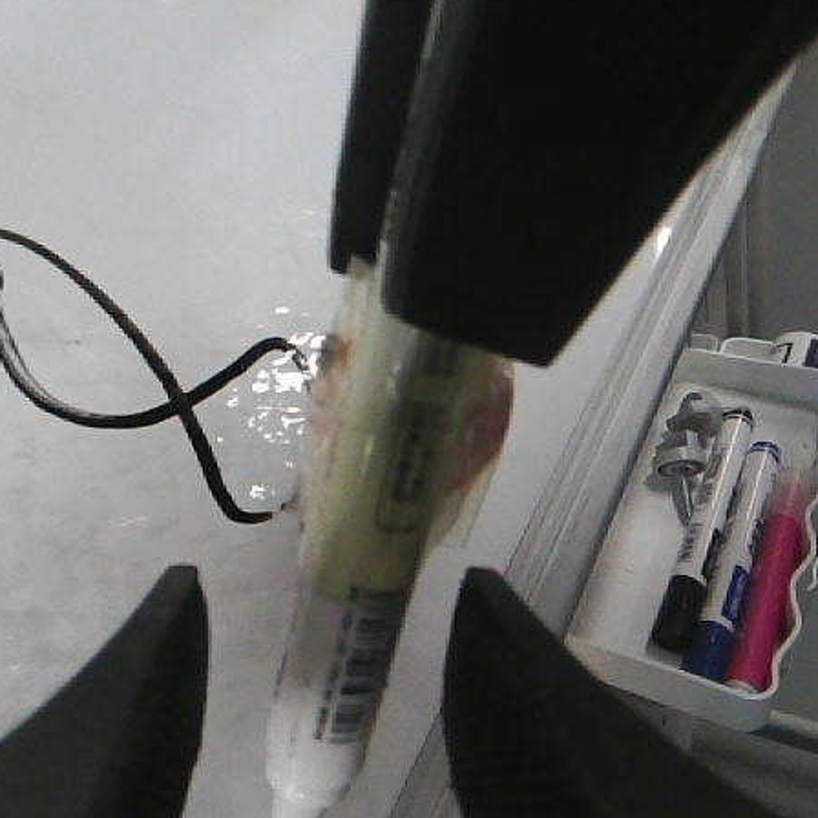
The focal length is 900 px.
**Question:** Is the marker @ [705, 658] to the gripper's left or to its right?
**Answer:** Right

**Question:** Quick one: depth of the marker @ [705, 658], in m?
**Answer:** About 0.381 m

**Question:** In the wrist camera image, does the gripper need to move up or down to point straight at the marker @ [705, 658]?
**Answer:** Down

